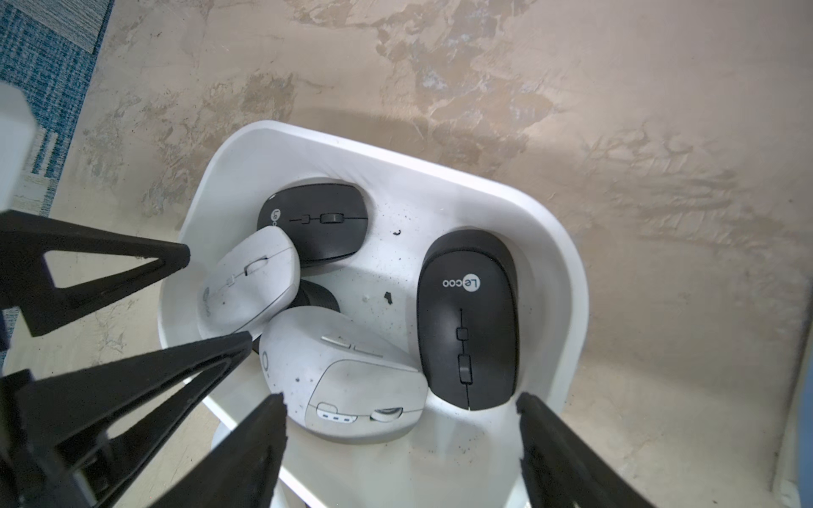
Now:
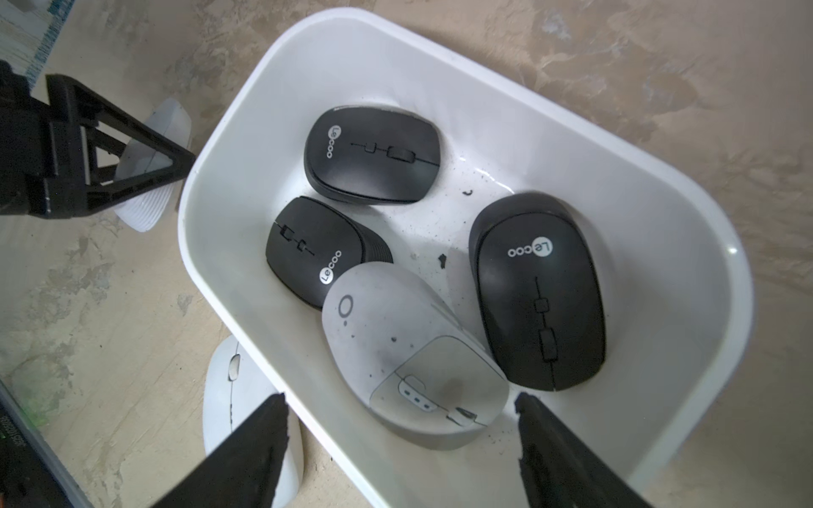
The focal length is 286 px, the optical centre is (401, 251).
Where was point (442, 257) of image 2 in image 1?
[387, 294]
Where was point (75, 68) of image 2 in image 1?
[71, 217]
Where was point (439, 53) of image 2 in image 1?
[326, 140]
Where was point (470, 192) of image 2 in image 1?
[399, 232]
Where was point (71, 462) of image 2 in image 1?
out of view
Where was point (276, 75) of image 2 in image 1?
[217, 187]
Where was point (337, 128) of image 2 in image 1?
[277, 211]
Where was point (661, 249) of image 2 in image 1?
[533, 241]
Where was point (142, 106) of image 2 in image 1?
[127, 234]
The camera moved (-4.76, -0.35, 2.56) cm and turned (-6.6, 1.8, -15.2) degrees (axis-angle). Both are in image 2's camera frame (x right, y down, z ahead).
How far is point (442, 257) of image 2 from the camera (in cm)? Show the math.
Same point in image 1: (387, 294)
Lens distortion: small
Corrected for the turn = (387, 294) rotated by (6.6, -1.8, 15.2) degrees = (372, 255)
Shift in x = 372 − 442 = -70 px
Pixels from centre = 372 − 401 = -29 px
Depth = (focal length × move right − pixels from centre × move ahead) ÷ shift = (286 × (-4.76) − (-29) × 2.56) ÷ (-70) = (-1361.36 − (-74.24)) ÷ (-70) = -1287.12 ÷ (-70) = 18.4 cm
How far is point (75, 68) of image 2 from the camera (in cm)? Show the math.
Same point in image 1: (71, 217)
Lens distortion: small, but non-square pixels can throw off triangulation
Depth ≈ 34.5 cm
